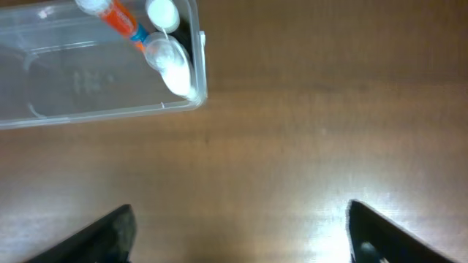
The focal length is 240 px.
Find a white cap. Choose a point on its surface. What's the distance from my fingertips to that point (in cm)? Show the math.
Where the fingertips would meet: at (231, 217), depth ~ 9.5 cm
White cap: at (161, 12), depth ~ 24.5 cm
Ahead = object depth - fingertip depth = 24.5 - 9.5 = 15.0 cm
Right of the fingertips ~ -7.2 cm
Down from the fingertips ~ -15.8 cm
Total distance = sqrt(ahead**2 + right**2 + down**2) = sqrt(15.0**2 + (-7.2)**2 + (-15.8)**2) = 22.9 cm
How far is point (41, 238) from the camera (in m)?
0.39
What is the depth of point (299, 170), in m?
0.36
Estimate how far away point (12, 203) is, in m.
0.39
